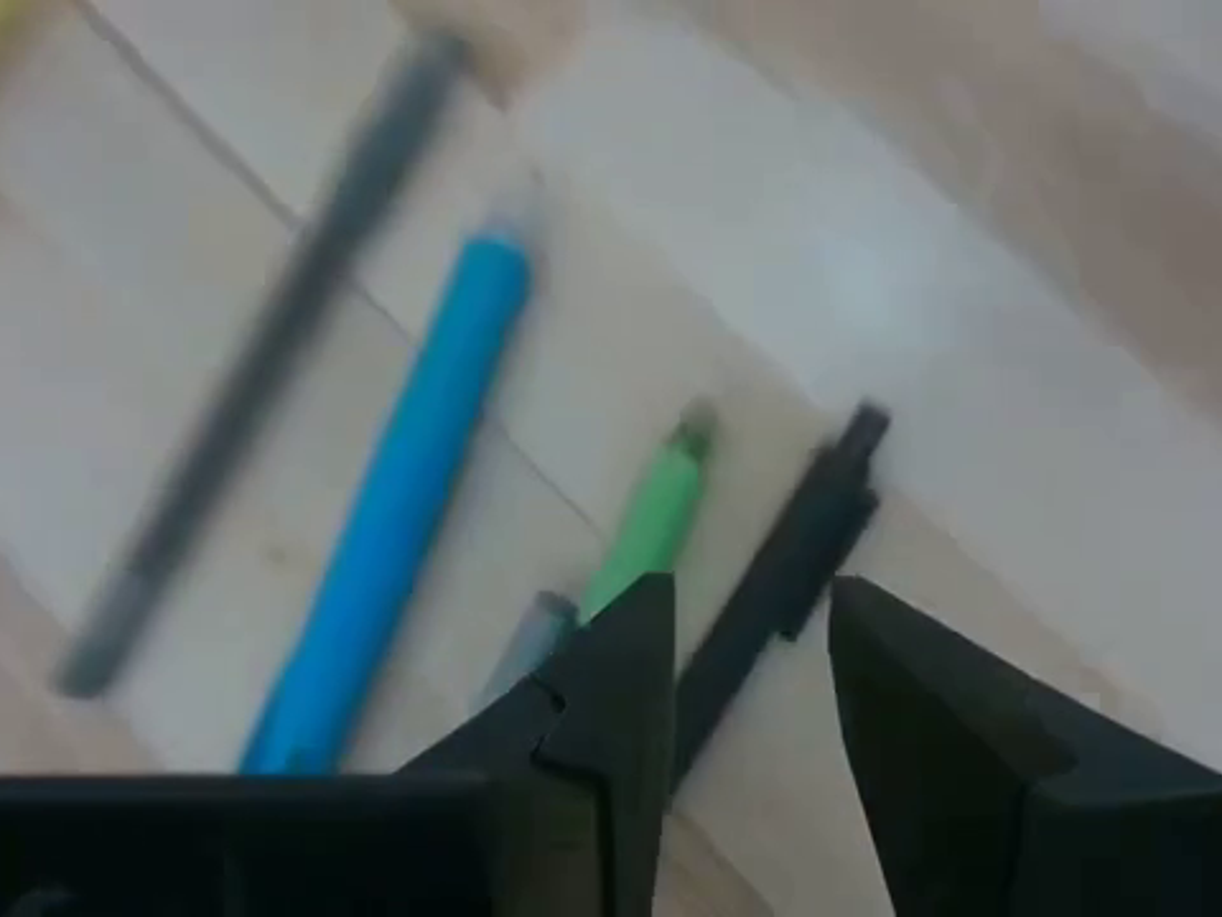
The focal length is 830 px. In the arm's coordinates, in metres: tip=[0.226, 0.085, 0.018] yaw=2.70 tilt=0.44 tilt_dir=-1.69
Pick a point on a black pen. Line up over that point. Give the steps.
Black pen: at (798, 551)
Spot straight below the gripper: (769, 582)
Error right in the picture ≈ 0.005 m
Error up in the picture ≈ 0.006 m
Picture right, in the arm's axes = (cos(yaw), sin(yaw)) = (cos(2.70), sin(2.70)) = (-0.904, 0.427)
Picture up, in the arm's axes = (-sin(yaw), cos(yaw)) = (-0.427, -0.904)
Move = error right * picture right + error up * picture up = 0.005 * (-0.904, 0.427) + 0.006 * (-0.427, -0.904) = (-0.007, -0.003) m
Goal = tip + move = (0.226, 0.085) + (-0.007, -0.003) = (0.219, 0.082) m
Distance to move = sqrt((-0.007)^2 + (-0.003)^2) = 0.008 m
Lined up before the move (within 0.02 m)? 0.008 < 0.02, so yes
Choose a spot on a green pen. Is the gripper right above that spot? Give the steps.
Green pen: at (650, 510)
Spot straight below the gripper: (769, 582)
Error right in the picture ≈ -0.021 m
Error up in the picture ≈ 0.013 m
Picture right, in the arm's axes = (cos(yaw), sin(yaw)) = (cos(2.70), sin(2.70)) = (-0.904, 0.427)
Picture up, in the arm's axes = (-sin(yaw), cos(yaw)) = (-0.427, -0.904)
Move = error right * picture right + error up * picture up = -0.021 * (-0.904, 0.427) + 0.013 * (-0.427, -0.904) = (0.013, -0.021) m
Goal = tip + move = (0.226, 0.085) + (0.013, -0.021) = (0.239, 0.064) m
Distance to move = sqrt(0.013^2 + (-0.021)^2) = 0.025 m
Lined up (within 0.02 m)? 0.025 >= 0.02, so no
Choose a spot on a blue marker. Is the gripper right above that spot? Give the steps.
Blue marker: at (406, 497)
Spot straight below the gripper: (769, 582)
Error right in the picture ≈ -0.065 m
Error up in the picture ≈ 0.015 m
Picture right, in the arm's axes = (cos(yaw), sin(yaw)) = (cos(2.70), sin(2.70)) = (-0.904, 0.427)
Picture up, in the arm's axes = (-sin(yaw), cos(yaw)) = (-0.427, -0.904)
Move = error right * picture right + error up * picture up = -0.065 * (-0.904, 0.427) + 0.015 * (-0.427, -0.904) = (0.052, -0.041) m
Goal = tip + move = (0.226, 0.085) + (0.052, -0.041) = (0.278, 0.044) m
Distance to move = sqrt(0.052^2 + (-0.041)^2) = 0.066 m
Lined up (within 0.02 m)? 0.066 >= 0.02, so no
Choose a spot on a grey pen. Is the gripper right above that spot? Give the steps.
Grey pen: at (266, 357)
Spot straight below the gripper: (769, 582)
Error right in the picture ≈ -0.100 m
Error up in the picture ≈ 0.042 m
Picture right, in the arm's axes = (cos(yaw), sin(yaw)) = (cos(2.70), sin(2.70)) = (-0.904, 0.427)
Picture up, in the arm's axes = (-sin(yaw), cos(yaw)) = (-0.427, -0.904)
Move = error right * picture right + error up * picture up = -0.100 * (-0.904, 0.427) + 0.042 * (-0.427, -0.904) = (0.072, -0.081) m
Goal = tip + move = (0.226, 0.085) + (0.072, -0.081) = (0.298, 0.004) m
Distance to move = sqrt(0.072^2 + (-0.081)^2) = 0.108 m
Lined up (within 0.02 m)? 0.108 >= 0.02, so no
